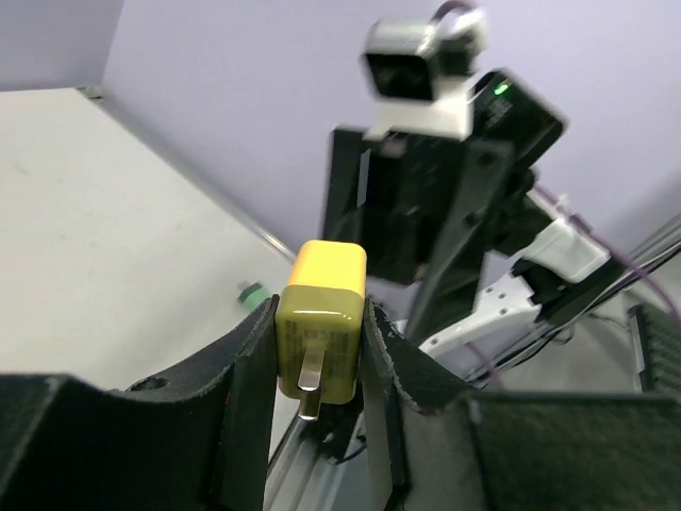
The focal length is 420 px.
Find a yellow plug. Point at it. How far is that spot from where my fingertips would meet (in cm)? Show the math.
Where the fingertips would meet: at (322, 307), depth ~ 14.9 cm
Yellow plug: at (317, 319), depth ~ 12.1 cm
Forward = object depth - fingertip depth = 12.1 - 14.9 = -2.8 cm
Right of the fingertips ~ 0.0 cm
Down from the fingertips ~ 0.0 cm
Straight-line distance = sqrt(forward**2 + right**2 + down**2) = sqrt((-2.8)**2 + 0.0**2 + 0.0**2) = 2.8 cm
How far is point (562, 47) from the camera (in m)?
0.614
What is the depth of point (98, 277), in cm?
55.1
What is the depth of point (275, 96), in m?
0.765
